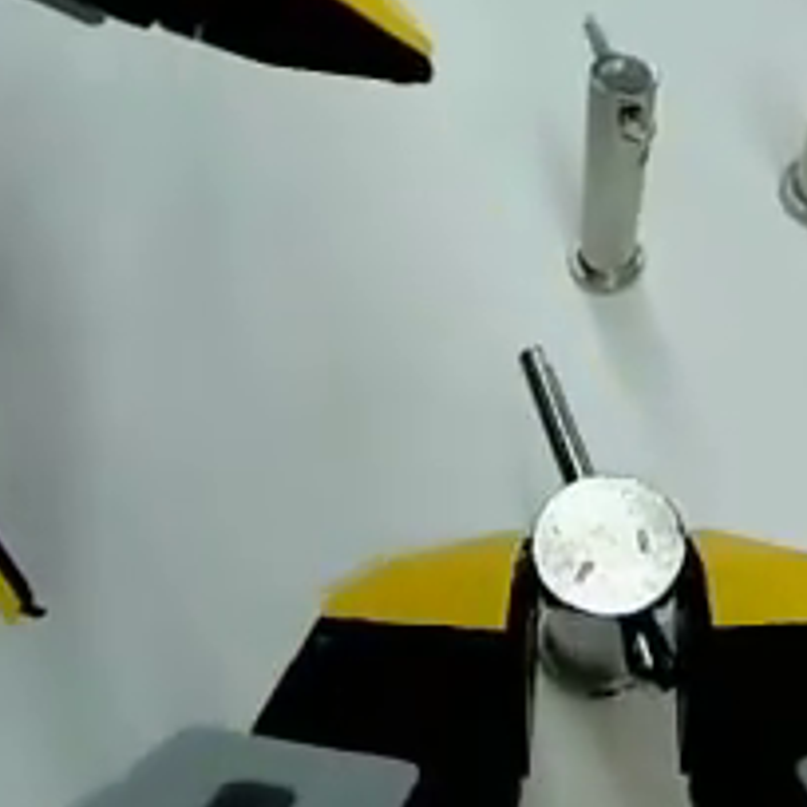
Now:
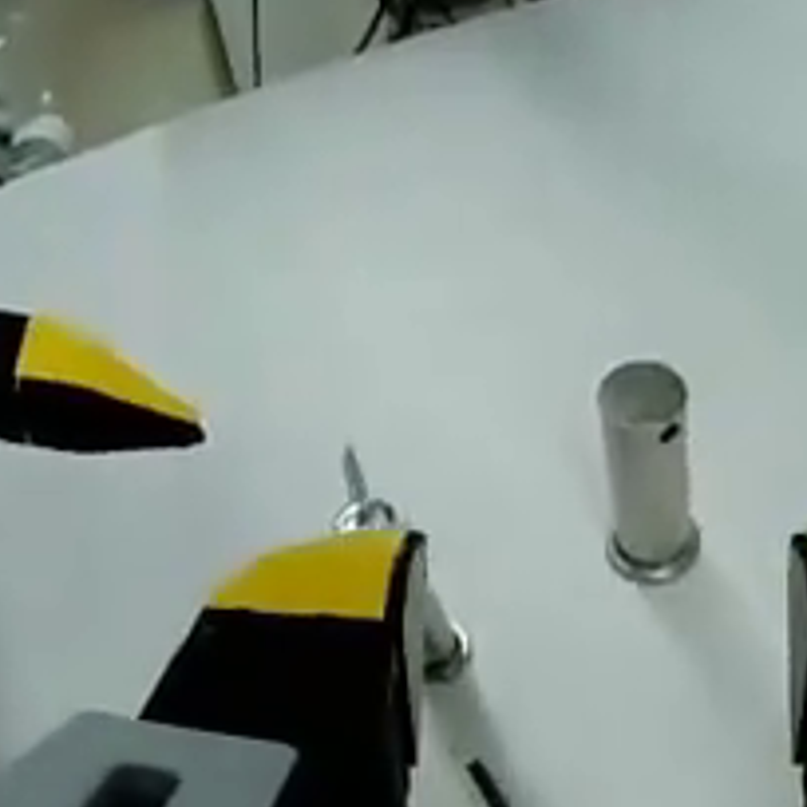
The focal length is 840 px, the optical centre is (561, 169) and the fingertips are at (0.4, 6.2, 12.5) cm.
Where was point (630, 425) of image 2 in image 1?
out of view
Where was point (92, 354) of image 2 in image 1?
out of view
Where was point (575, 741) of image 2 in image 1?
[726, 375]
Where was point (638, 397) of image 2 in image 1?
out of view
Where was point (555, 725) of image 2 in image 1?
[710, 355]
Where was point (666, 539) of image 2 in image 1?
out of view
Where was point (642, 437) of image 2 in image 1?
out of view
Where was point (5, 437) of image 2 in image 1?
[170, 26]
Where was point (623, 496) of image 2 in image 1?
out of view
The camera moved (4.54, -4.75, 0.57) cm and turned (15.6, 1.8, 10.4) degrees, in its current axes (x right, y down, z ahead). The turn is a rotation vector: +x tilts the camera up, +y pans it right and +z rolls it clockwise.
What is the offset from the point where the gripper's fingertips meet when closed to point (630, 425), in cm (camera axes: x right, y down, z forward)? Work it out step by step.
Same point in image 1: out of view, so can't triangulate
Depth ≈ 17.5 cm
Right of the camera ≈ 1.5 cm
Down from the camera ≈ 5.5 cm
Offset = (right, down, depth) − fingertips = (1.5, 5.5, 17.5) − (0.4, 6.2, 12.5) = (1.1, -0.7, 5.0) cm
Between the fingers? no
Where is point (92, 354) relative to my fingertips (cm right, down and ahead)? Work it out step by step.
Same point in image 1: out of view, so can't triangulate
Depth ≈ 17.1 cm
Right of the camera ≈ -11.0 cm
Down from the camera ≈ 4.3 cm
Offset = (right, down, depth) − fingertips = (-11.0, 4.3, 17.1) − (0.4, 6.2, 12.5) = (-11.4, -1.9, 4.6) cm
Between the fingers? no
